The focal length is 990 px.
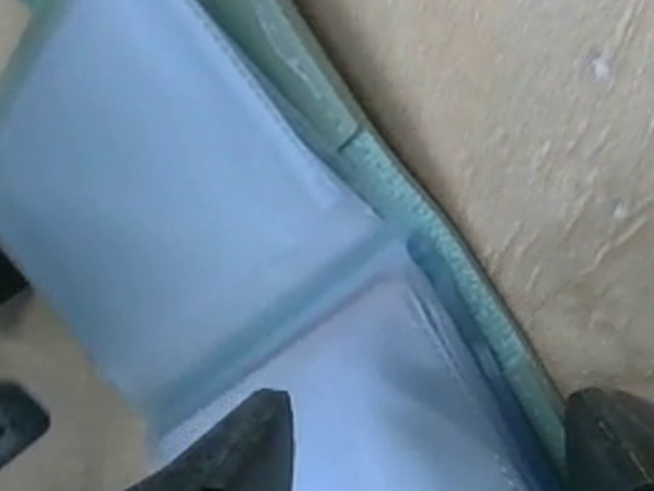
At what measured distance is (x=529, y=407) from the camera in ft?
0.494

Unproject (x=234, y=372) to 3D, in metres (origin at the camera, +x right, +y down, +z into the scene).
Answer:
(-0.017, 0.024, 0.184)

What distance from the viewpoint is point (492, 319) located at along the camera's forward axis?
15.1 cm

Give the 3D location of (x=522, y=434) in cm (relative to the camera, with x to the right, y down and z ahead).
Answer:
(3.1, 3.0, 15.1)

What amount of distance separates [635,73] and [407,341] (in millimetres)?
55

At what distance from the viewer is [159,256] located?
0.186 metres

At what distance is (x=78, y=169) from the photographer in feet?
0.620

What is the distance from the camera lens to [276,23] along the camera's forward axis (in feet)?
0.508

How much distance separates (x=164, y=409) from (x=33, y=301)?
6.7 cm

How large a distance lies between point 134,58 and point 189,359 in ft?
0.189

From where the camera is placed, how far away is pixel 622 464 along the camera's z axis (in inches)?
4.19

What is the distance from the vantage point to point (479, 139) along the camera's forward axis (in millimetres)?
147

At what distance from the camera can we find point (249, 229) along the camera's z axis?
169mm

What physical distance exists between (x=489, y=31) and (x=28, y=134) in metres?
0.095

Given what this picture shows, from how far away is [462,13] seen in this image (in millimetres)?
143

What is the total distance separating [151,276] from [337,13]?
0.062 meters

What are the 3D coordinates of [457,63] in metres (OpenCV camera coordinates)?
(0.019, -0.027, 0.146)
